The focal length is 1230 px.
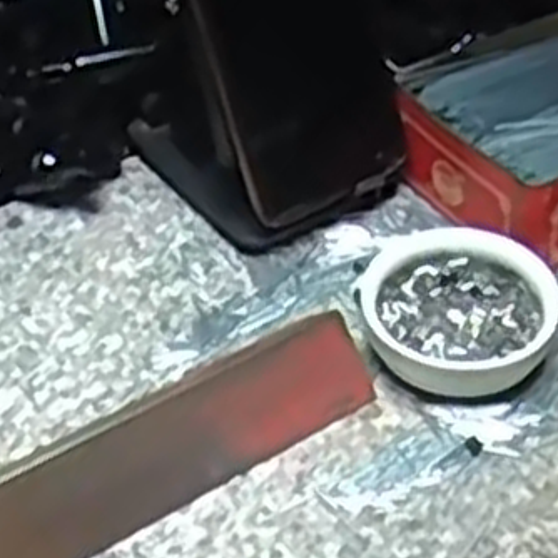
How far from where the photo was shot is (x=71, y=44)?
0.565 metres

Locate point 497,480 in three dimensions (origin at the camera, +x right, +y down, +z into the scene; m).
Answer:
(0.075, 0.069, 0.426)

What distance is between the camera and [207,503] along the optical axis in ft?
1.390

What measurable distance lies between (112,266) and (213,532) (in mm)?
143

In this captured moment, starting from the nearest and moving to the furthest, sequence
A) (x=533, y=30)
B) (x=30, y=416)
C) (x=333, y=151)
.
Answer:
(x=30, y=416), (x=333, y=151), (x=533, y=30)

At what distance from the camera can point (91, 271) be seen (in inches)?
20.24

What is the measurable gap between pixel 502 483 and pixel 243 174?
0.162m

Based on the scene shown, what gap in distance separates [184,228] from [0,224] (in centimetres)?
8.0

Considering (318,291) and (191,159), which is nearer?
(318,291)

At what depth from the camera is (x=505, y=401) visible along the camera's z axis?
17.81 inches

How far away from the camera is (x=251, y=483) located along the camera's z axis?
42.9 cm

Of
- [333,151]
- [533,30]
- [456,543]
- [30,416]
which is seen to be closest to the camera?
[456,543]

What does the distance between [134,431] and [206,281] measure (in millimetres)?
103

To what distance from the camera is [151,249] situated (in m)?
0.523

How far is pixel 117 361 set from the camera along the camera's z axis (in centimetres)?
47.4

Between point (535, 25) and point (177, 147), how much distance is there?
0.178 metres

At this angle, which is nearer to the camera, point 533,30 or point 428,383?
point 428,383

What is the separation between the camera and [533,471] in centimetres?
42.9

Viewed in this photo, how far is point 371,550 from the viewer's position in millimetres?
407

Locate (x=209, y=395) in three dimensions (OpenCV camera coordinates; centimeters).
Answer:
(-2.4, 4.0, 42.7)

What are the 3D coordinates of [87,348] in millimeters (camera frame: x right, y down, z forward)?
(-74, 26, 480)

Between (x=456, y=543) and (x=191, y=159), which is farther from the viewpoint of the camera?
(x=191, y=159)
